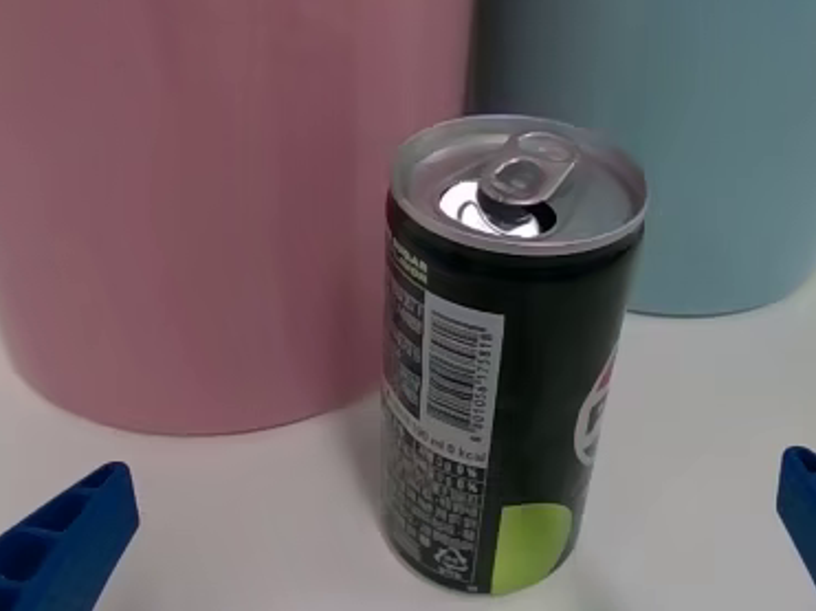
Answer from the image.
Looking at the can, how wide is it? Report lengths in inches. 1.9 in.
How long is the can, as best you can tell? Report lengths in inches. 4.5 in.
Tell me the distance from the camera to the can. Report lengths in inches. 6.5 in.
